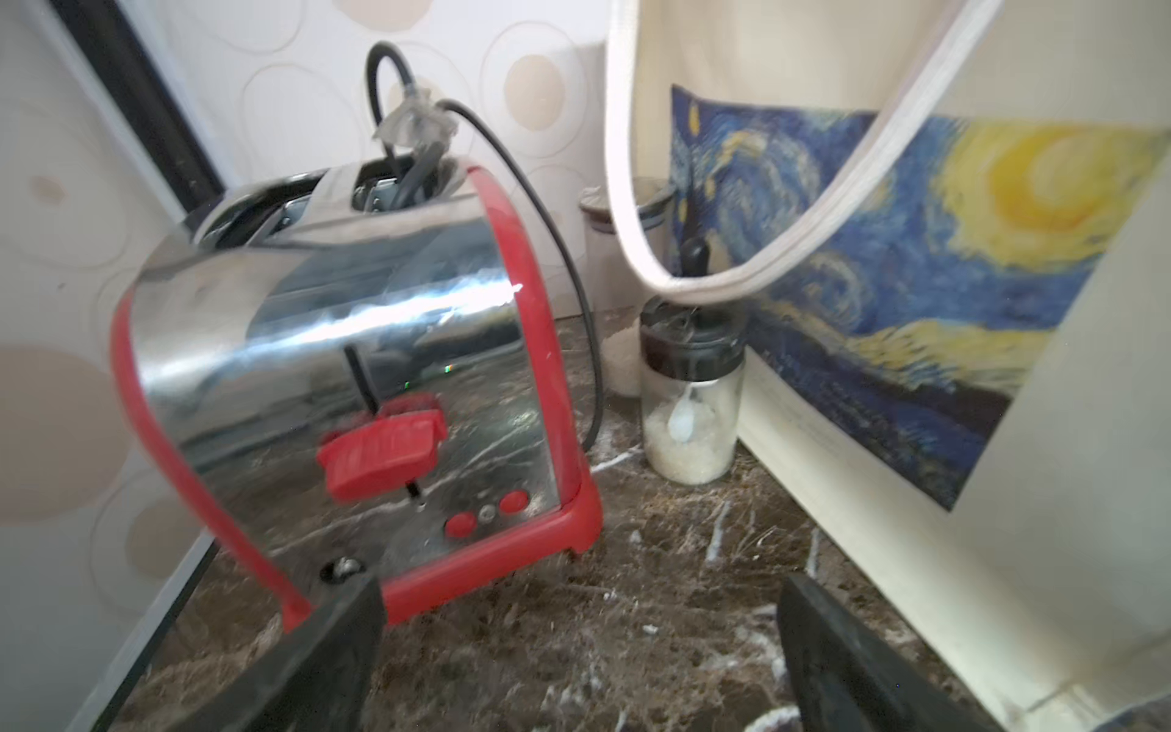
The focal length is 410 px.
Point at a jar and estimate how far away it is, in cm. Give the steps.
Pixel: (689, 339)
Opposite edges: (641, 388), (740, 394)
Apparent size = √((740 − 641)² + (394 − 388)²) = 99 px
Real size ≈ 5.8 cm
Depth = focal length × real size / apparent size = 410 × 5.8 / 99 = 24.0 cm
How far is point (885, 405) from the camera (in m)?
0.183
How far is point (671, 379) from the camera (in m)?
0.233
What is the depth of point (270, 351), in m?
0.149
